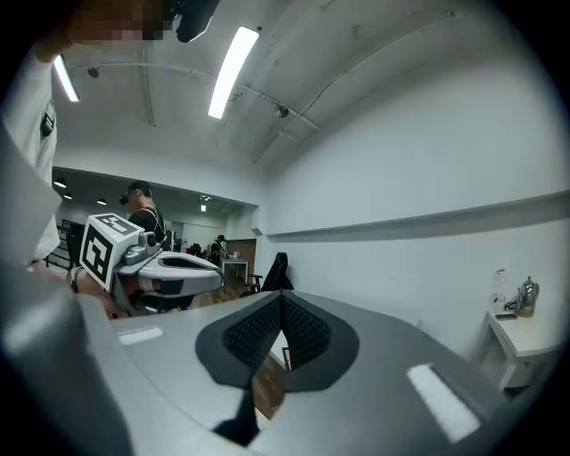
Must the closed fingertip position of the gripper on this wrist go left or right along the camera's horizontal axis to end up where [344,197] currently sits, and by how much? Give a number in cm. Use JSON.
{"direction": "right", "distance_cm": 69.3}

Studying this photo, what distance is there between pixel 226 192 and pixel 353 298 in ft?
9.44

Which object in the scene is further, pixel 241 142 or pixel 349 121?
pixel 241 142

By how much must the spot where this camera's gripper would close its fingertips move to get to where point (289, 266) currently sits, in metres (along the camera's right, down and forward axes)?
(0.117, 0.687, 2.200)

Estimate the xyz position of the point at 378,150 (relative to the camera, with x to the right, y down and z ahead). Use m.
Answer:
(0.984, -0.781, 1.125)

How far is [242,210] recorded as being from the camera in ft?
17.08

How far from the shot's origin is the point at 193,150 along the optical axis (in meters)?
2.32

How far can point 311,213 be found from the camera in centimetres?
184.5

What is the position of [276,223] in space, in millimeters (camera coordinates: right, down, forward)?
(-141, -17, 2649)

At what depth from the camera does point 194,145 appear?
2328 mm

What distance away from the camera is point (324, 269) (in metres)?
1.67

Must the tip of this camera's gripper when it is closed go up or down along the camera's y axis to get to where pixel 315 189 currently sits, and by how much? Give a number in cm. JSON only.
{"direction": "up", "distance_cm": 56.3}

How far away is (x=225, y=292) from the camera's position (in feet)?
9.76

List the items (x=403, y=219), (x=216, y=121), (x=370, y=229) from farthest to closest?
(x=216, y=121), (x=370, y=229), (x=403, y=219)

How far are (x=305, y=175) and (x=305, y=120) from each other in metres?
0.89

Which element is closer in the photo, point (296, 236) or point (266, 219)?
point (296, 236)

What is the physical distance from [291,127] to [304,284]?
2.62 m

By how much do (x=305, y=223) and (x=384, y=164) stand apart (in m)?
1.23

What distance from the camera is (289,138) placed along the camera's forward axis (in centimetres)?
236.5

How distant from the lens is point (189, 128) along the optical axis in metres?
2.08

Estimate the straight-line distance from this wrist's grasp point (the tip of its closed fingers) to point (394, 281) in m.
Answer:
1.40

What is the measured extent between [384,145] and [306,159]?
1.29 metres

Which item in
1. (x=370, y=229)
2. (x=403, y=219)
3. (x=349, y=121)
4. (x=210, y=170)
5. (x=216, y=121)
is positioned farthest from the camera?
(x=210, y=170)

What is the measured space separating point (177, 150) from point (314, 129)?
271.3cm

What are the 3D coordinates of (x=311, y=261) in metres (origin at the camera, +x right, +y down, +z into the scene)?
(0.404, 0.536, 1.908)

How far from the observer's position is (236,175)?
9.510 ft
